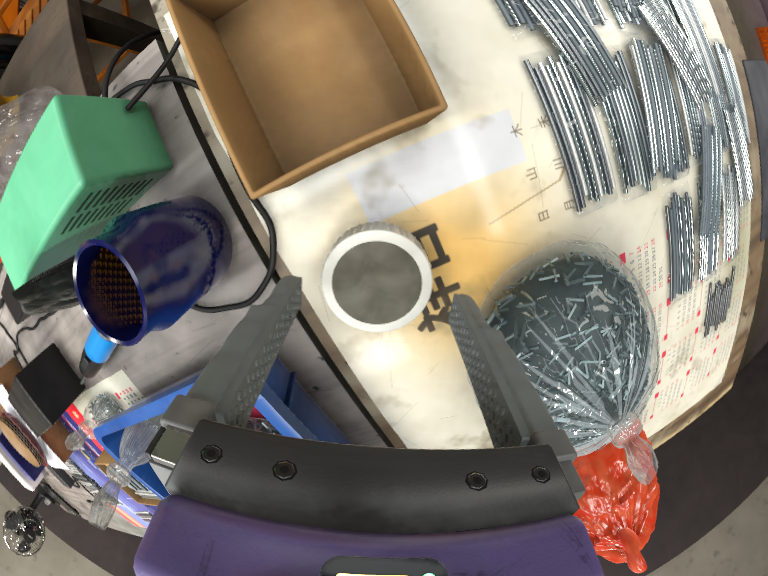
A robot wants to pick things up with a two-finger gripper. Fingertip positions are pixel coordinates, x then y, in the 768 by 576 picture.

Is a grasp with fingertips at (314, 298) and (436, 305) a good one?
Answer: Yes

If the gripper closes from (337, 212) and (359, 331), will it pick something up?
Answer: Yes

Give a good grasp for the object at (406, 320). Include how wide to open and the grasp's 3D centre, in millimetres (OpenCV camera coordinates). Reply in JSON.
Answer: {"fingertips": [[308, 271], [446, 275]], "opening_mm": 90, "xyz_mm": [-4, -9, 202]}

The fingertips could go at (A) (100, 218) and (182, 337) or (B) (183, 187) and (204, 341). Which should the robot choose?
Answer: A

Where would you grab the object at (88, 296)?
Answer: [[110, 201], [179, 340]]

